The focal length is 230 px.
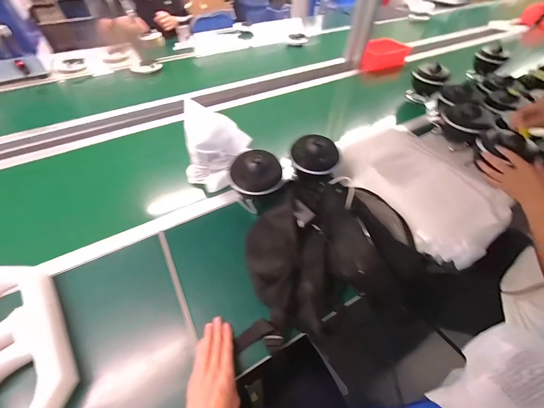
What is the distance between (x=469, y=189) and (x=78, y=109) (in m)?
1.76

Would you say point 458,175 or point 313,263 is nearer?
point 313,263

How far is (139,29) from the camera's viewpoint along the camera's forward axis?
1.19 meters

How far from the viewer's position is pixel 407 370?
2.773 ft

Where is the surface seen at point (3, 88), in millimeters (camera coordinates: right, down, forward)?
(-1109, -476, 958)

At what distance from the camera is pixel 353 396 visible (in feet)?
2.84

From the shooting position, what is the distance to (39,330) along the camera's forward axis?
377 millimetres

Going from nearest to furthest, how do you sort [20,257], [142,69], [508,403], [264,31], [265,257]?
1. [508,403]
2. [265,257]
3. [142,69]
4. [20,257]
5. [264,31]

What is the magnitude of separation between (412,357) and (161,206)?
1658mm

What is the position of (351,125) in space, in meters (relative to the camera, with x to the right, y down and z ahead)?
(0.439, -0.437, 1.283)

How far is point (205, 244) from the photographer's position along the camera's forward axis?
73.3cm

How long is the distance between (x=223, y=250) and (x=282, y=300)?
1.230ft

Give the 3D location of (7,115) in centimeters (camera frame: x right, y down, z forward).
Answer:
(-122.9, -41.4, 107.8)

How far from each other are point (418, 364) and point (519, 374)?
2.410 ft

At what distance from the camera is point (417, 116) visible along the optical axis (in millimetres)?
979

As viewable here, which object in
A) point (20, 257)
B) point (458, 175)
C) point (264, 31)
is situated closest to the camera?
point (458, 175)

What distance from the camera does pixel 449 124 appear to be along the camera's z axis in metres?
0.71

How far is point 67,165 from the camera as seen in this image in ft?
4.27

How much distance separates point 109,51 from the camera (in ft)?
3.70

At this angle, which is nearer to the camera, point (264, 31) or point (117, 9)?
point (117, 9)

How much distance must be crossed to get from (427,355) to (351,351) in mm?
260

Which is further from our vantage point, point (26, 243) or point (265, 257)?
point (26, 243)

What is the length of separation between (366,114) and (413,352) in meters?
1.06
